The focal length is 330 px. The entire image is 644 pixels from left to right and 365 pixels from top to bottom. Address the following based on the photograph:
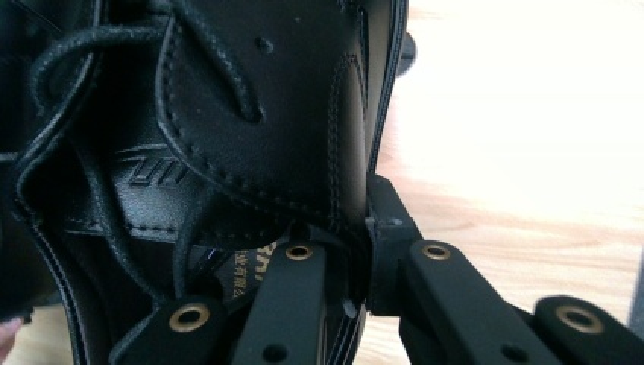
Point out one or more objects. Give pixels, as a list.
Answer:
- black laces (93, 37)

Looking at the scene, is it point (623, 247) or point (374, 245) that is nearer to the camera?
point (374, 245)

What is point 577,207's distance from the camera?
299 millimetres

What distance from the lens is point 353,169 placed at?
83 mm

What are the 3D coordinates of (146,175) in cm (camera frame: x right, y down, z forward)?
(-3.8, -0.1, 7.2)

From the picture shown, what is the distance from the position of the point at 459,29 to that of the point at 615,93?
0.466 feet

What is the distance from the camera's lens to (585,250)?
0.303 m

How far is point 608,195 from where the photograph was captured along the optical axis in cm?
29.1

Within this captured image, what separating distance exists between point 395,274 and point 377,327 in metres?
0.324

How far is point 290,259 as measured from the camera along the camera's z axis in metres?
0.074

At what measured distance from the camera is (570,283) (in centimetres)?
31.1

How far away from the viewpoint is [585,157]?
0.958 ft

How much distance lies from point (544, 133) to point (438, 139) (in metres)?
0.092

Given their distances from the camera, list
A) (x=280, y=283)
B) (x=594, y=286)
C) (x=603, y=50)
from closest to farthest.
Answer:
1. (x=280, y=283)
2. (x=603, y=50)
3. (x=594, y=286)

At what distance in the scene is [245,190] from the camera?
2.61 inches

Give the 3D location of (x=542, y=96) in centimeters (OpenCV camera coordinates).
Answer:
(20.0, -7.7, 29.5)

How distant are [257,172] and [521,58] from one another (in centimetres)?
32.0

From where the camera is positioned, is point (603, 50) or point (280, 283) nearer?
point (280, 283)
